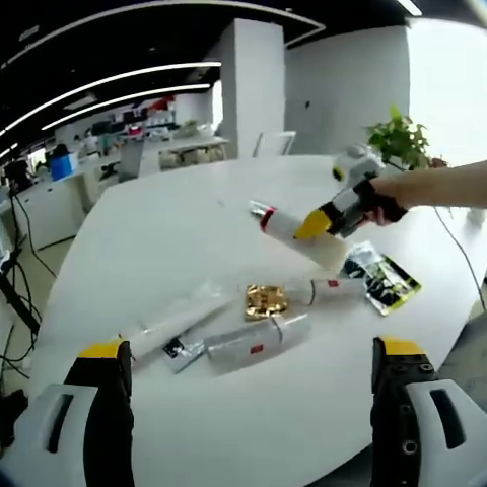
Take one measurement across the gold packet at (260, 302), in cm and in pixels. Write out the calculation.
Actual size ≈ 5.7 cm
Edge pixels: (246, 302), (287, 302)
Apparent size = 287 − 246 = 41 px
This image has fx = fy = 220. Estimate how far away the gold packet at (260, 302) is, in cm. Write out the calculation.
Depth = focal length × actual size ÷ apparent size = 220 × 5.7 ÷ 41 = 30.6 cm
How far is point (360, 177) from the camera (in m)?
0.282
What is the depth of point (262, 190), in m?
0.661
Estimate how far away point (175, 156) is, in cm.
395.6
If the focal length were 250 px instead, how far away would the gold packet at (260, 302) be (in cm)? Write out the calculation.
Depth = focal length × actual size ÷ apparent size = 250 × 5.7 ÷ 41 = 34.8 cm
